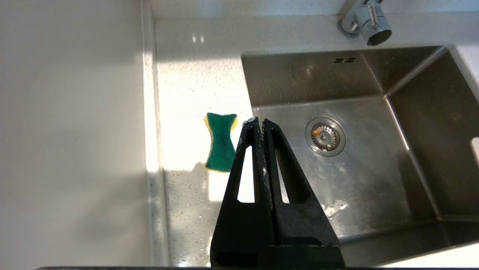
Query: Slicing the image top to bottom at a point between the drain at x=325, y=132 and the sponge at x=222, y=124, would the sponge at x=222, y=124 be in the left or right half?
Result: left
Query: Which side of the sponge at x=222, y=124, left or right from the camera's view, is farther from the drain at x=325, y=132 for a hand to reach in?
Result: left
